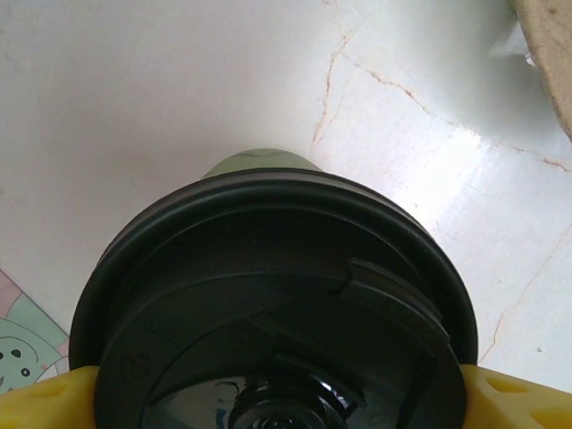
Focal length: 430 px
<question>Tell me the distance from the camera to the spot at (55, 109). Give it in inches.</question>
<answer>6.9 inches.</answer>
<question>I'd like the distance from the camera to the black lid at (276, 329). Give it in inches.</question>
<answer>2.9 inches.</answer>
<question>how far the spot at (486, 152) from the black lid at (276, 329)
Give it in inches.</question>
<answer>6.3 inches.</answer>
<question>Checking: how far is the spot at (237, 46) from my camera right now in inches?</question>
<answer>6.9 inches.</answer>
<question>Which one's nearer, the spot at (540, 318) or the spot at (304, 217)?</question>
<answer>The spot at (304, 217).</answer>
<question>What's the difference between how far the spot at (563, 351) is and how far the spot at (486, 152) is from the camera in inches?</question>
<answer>1.4 inches.</answer>
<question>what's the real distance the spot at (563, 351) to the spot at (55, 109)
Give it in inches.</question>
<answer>10.8 inches.</answer>
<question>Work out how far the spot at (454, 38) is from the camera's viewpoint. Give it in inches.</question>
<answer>7.1 inches.</answer>
